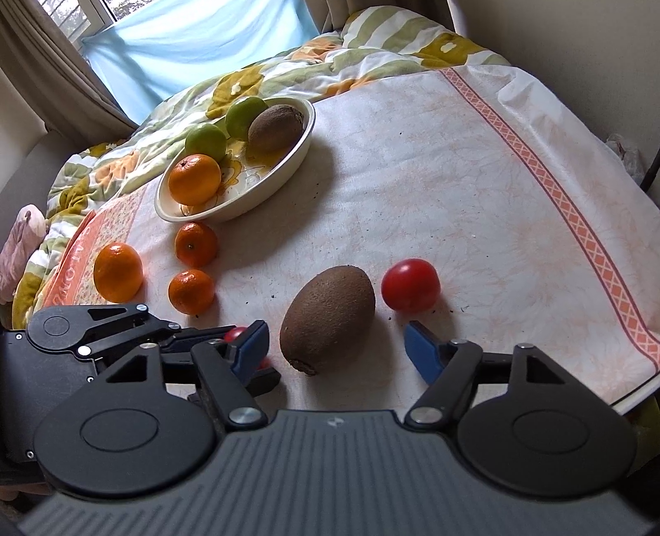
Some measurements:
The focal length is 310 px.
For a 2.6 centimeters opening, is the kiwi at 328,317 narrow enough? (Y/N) N
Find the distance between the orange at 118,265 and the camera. The camera is 24.7 centimeters from the orange at 118,265.
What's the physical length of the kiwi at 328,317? 6.5 centimeters or so.
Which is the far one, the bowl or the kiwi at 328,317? Probably the bowl.
